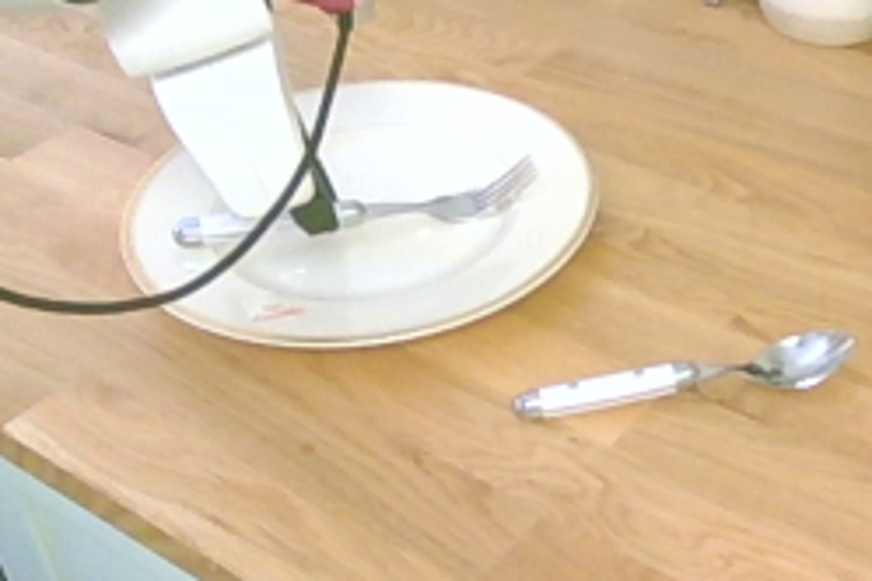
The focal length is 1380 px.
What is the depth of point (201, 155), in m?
0.572
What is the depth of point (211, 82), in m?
0.560
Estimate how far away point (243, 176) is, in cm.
58.4
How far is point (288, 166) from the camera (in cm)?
58.7
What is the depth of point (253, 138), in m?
0.574
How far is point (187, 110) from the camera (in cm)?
56.1
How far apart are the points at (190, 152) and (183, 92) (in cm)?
2.5
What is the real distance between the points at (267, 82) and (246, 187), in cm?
5.0
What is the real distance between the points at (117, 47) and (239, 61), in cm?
4.7
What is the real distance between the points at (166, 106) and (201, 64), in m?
0.022
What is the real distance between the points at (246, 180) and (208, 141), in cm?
2.4
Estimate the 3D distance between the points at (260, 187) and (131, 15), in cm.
8.7
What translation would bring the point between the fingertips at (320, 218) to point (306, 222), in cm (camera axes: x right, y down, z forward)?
-0.4, 0.3, -1.4
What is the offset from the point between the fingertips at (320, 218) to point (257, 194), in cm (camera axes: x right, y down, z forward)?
0.8, -0.2, -14.9
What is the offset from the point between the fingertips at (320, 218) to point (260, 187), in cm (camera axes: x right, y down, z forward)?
1.0, -0.4, -15.0
